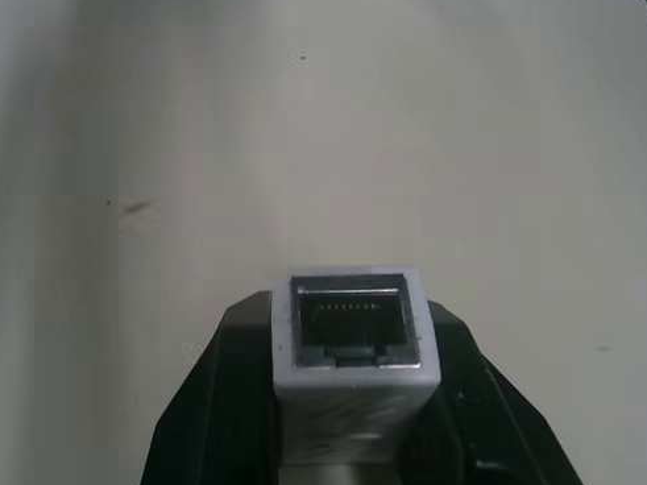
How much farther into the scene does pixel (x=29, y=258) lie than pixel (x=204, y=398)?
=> around 1.8 inches
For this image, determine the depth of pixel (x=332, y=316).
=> around 2.8 inches
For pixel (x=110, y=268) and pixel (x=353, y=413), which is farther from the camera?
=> pixel (x=110, y=268)
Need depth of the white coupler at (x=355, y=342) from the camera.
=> around 2.8 inches
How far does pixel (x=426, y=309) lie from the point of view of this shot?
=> around 2.9 inches
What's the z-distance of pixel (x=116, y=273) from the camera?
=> around 4.2 inches
